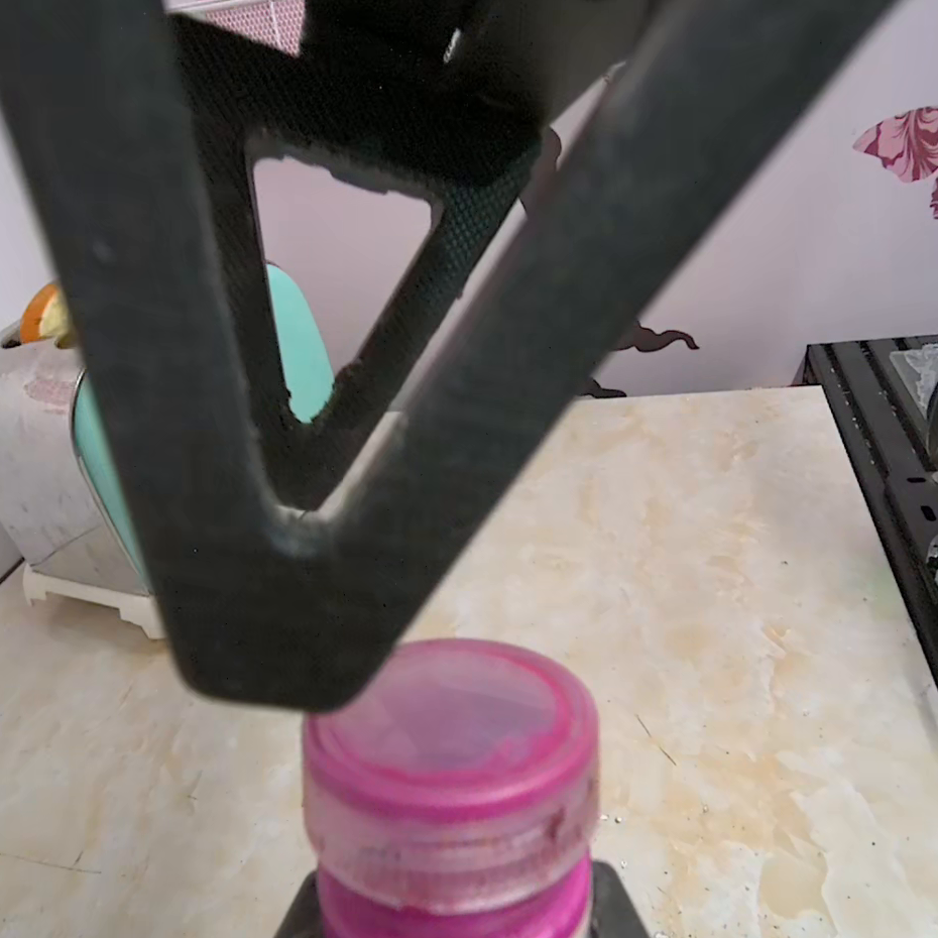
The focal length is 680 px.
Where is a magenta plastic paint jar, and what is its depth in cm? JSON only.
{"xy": [450, 771], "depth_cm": 6.9}
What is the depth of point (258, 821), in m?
0.370
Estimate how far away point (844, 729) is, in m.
0.349
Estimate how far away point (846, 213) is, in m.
0.600
